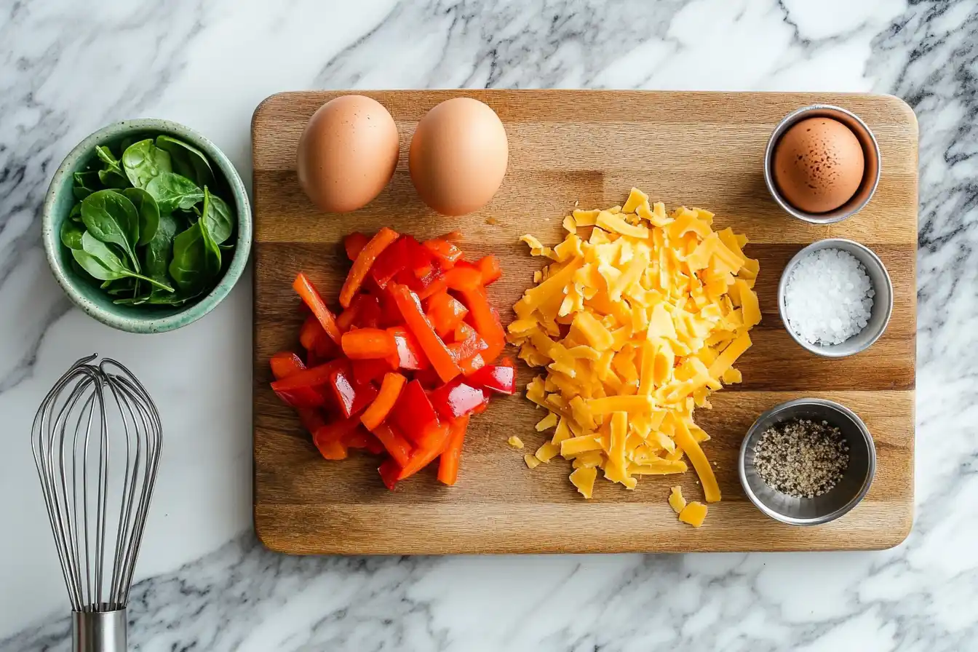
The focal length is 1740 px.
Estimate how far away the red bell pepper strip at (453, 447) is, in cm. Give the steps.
Edge pixels: (458, 417), (445, 484)
Actual span: about 3.2 cm
Span in the image = sqrt((458 - 445)^2 + (484 - 417)^2) = 68 px
Distance from the camera = focal length * actual span / span in the image = 1740 * 3.2 / 68 = 81.9 cm
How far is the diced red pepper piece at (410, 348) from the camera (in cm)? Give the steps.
Edge pixels: (401, 326), (414, 370)
Actual span: about 2.1 cm
Span in the image = sqrt((414 - 401)^2 + (370 - 326)^2) = 46 px
Distance from the camera = focal length * actual span / span in the image = 1740 * 2.1 / 46 = 79.4 cm
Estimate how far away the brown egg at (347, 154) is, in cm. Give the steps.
Edge pixels: (347, 95), (347, 212)
Actual span: about 5.3 cm
Span in the image = 212 - 95 = 117 px
Distance from the camera = focal length * actual span / span in the image = 1740 * 5.3 / 117 = 78.8 cm
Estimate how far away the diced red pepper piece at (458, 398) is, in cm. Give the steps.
Edge pixels: (435, 410), (482, 389)
Actual span: about 2.4 cm
Span in the image = sqrt((482 - 435)^2 + (410 - 389)^2) = 51 px
Distance from the camera = focal length * actual span / span in the image = 1740 * 2.4 / 51 = 81.9 cm
